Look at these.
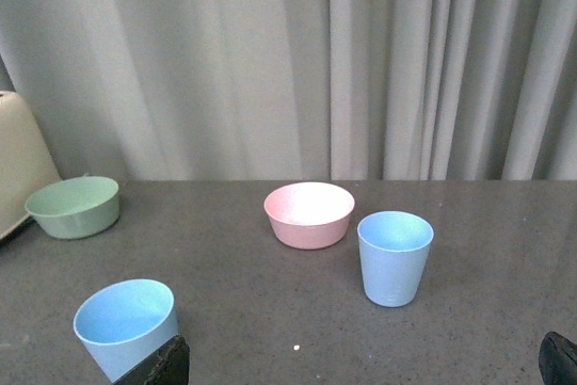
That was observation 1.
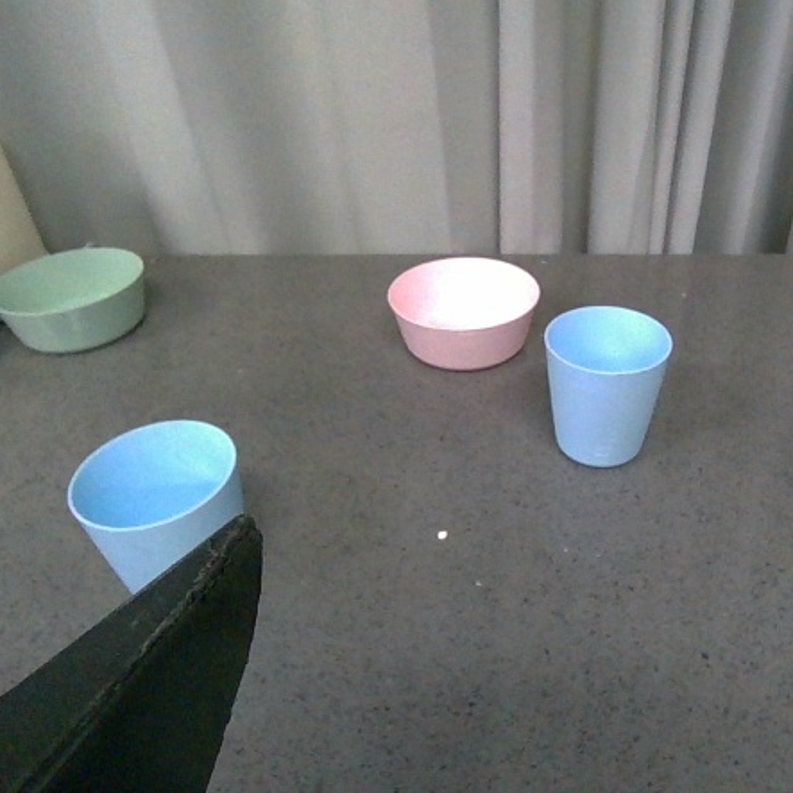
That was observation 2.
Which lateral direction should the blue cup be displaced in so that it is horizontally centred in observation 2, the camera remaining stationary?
Left
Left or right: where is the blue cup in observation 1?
Right
